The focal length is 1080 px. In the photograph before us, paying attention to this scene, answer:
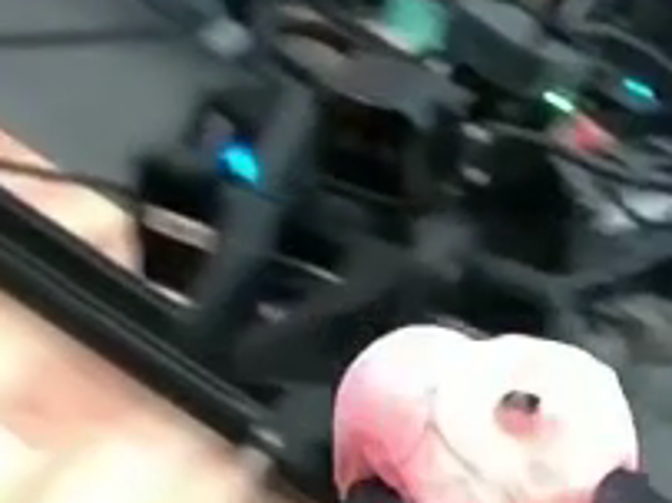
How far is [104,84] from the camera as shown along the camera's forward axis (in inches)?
140.83

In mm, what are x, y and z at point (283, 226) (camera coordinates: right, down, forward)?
(-20, -9, 420)

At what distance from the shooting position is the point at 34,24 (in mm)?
3758

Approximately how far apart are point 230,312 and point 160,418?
0.23 metres

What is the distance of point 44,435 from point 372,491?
457mm

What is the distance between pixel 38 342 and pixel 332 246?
0.797 ft

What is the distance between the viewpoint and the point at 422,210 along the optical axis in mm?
422

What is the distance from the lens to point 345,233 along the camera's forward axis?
424 millimetres

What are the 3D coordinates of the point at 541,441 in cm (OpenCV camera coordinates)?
(2.0, 1.9, 10.5)

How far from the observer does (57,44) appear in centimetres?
368.8

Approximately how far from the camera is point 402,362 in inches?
4.41

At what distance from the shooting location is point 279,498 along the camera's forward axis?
58.3 centimetres

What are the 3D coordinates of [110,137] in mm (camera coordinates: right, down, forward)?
(-650, -326, 3198)

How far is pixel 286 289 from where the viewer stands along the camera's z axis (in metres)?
0.42

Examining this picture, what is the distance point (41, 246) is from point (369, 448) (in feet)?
1.93

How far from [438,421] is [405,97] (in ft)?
1.05

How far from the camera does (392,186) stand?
427mm
